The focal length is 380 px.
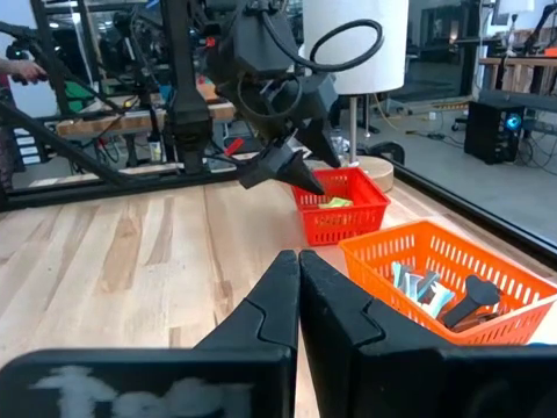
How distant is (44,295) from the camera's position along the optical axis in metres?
0.421

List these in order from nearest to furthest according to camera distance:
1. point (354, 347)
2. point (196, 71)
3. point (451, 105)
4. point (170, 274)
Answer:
point (354, 347)
point (170, 274)
point (196, 71)
point (451, 105)

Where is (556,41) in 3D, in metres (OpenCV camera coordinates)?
(2.289, -1.382, 3.129)

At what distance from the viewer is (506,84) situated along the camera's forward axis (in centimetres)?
374.5

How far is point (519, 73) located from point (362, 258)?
4.136 metres

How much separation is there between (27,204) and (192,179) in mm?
305

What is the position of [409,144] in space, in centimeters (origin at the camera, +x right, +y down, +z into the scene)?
(147.8, -73.0, 430.3)

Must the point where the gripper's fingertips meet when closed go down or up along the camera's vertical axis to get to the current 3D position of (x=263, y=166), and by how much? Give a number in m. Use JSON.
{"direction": "up", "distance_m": 0.064}

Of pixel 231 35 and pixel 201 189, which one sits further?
pixel 201 189

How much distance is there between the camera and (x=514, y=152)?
3.536 m

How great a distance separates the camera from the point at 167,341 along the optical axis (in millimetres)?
343

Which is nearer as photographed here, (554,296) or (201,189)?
(554,296)

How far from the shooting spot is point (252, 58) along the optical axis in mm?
358

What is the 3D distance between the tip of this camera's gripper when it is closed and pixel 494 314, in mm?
280

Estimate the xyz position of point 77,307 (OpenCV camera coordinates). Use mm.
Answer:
(-217, 106, 398)

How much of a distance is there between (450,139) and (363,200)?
4316 mm

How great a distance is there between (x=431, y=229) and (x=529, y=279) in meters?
0.110

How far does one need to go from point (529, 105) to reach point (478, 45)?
3.298ft

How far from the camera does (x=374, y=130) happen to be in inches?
188.96

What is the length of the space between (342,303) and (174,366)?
46 mm

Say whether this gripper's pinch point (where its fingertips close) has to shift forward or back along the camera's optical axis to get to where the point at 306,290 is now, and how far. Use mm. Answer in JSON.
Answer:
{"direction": "back", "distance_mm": 21}

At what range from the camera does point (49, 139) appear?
66.6cm

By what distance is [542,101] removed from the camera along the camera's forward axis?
3.305 metres

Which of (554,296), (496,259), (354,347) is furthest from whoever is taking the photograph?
(496,259)

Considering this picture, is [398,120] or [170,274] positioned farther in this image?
[398,120]

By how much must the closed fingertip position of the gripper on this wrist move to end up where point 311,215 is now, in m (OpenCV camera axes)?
(0.033, -0.011, 0.358)

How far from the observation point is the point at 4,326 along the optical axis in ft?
1.224
